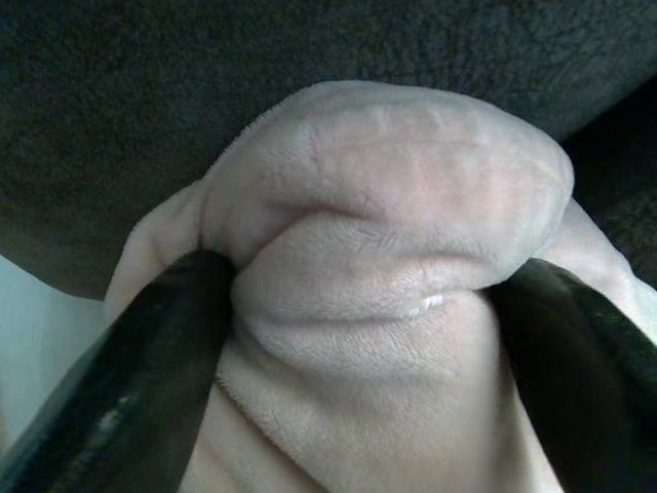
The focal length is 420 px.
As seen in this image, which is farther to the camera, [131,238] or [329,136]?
[131,238]

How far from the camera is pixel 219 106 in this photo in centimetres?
9.2

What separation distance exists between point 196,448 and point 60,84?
0.271 feet

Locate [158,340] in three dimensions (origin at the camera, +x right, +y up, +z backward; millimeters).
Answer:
(-26, -15, -64)

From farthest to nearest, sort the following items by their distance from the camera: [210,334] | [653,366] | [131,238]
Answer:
[131,238], [210,334], [653,366]

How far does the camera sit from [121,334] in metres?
0.06

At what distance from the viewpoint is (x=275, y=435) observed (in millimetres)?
81

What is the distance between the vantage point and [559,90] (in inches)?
3.64

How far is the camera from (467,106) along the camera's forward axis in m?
0.08

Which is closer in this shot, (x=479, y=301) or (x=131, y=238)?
(x=479, y=301)

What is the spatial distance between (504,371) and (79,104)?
0.357 ft

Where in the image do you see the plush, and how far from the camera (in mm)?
(390,258), 66 mm

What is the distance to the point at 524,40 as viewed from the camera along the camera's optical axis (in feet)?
0.26

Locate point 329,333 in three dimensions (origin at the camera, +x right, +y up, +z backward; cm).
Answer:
(0.0, -1.6, -7.1)

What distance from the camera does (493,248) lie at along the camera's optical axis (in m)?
0.07

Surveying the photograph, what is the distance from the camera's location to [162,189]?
0.12 metres

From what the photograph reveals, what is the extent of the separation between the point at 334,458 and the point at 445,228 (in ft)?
0.16

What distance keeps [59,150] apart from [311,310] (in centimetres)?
8.1
